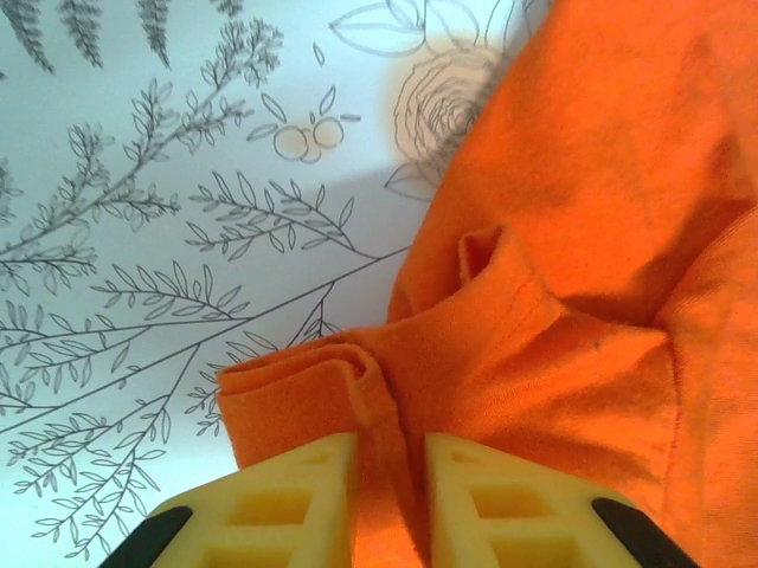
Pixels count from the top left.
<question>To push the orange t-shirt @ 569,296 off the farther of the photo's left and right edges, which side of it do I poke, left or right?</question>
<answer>right</answer>
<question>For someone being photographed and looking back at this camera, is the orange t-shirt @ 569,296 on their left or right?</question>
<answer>left</answer>
